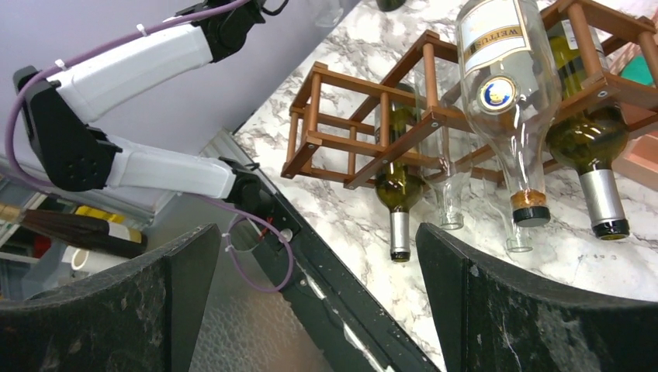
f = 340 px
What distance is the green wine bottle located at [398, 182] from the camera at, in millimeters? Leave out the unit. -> 503
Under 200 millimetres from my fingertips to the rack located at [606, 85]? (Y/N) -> N
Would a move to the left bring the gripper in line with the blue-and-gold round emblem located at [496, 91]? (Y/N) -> N
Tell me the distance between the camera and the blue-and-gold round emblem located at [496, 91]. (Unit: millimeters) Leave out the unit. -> 311
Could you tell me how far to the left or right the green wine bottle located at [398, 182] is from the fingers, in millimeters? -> 107 to the right
